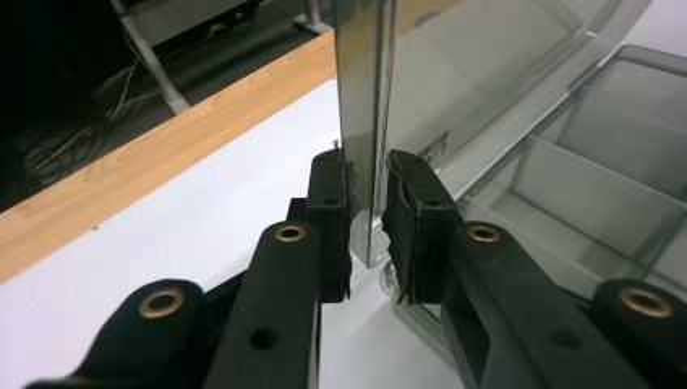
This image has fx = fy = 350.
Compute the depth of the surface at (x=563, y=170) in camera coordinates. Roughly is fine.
Along the camera's viewing axis, the surface at (x=563, y=170) is 160 mm out.
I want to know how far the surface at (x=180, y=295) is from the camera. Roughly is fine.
The distance between the camera and the surface at (x=180, y=295) comes out to 62 mm.
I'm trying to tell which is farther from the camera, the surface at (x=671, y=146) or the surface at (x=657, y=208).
As for the surface at (x=671, y=146) and the surface at (x=657, y=208), the farther away is the surface at (x=671, y=146).
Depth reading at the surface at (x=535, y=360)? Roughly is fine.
The surface at (x=535, y=360) appears at a camera distance of 48 mm.
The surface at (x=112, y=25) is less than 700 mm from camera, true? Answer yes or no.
no
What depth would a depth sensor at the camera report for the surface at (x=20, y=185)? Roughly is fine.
The camera is separated from the surface at (x=20, y=185) by 1179 mm.
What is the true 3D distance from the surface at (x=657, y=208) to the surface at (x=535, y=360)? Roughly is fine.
From the surface at (x=657, y=208) to the surface at (x=535, y=360) it is 132 mm.
